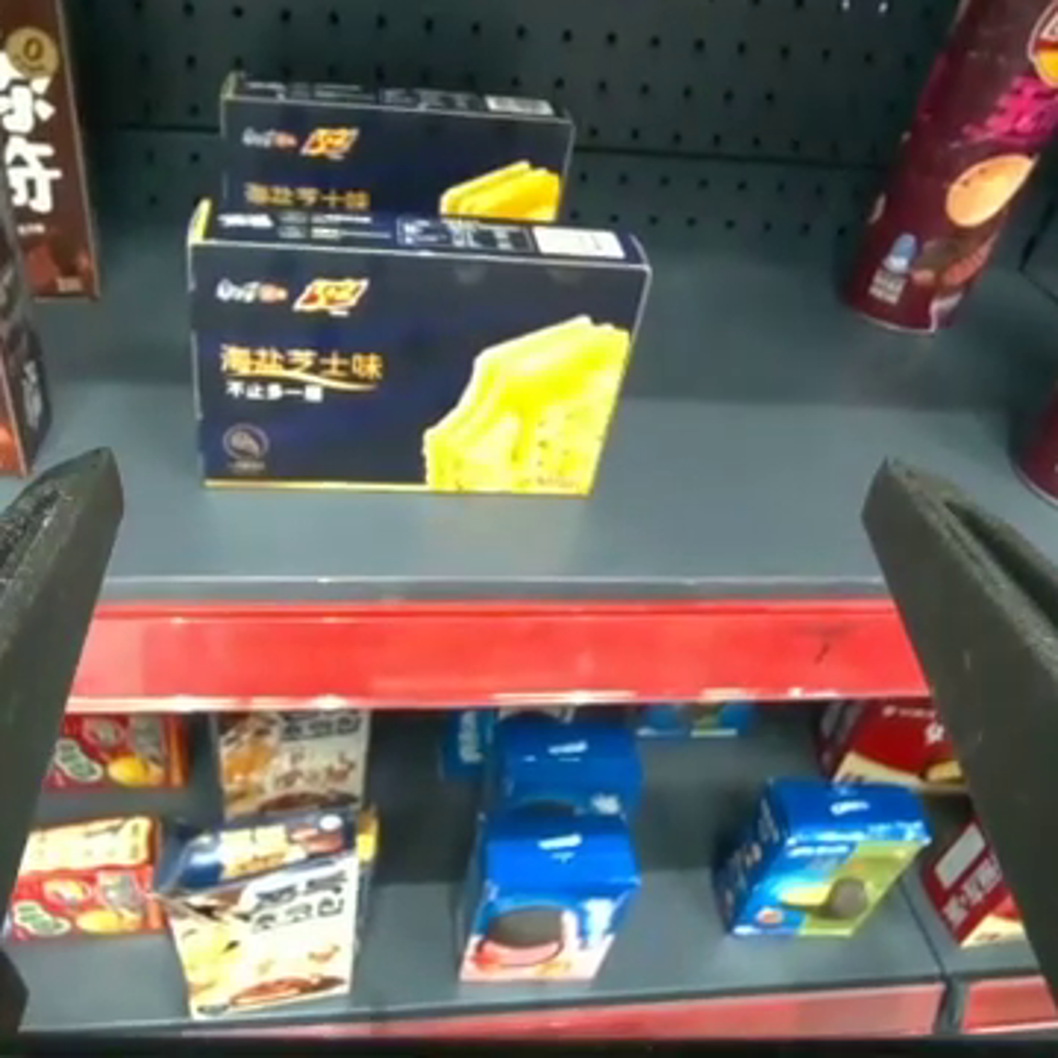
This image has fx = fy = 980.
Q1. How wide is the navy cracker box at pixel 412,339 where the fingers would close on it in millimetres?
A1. approx. 106 mm

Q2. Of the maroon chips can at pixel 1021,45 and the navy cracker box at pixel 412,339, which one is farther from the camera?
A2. the maroon chips can

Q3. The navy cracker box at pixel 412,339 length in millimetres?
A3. approx. 159 mm

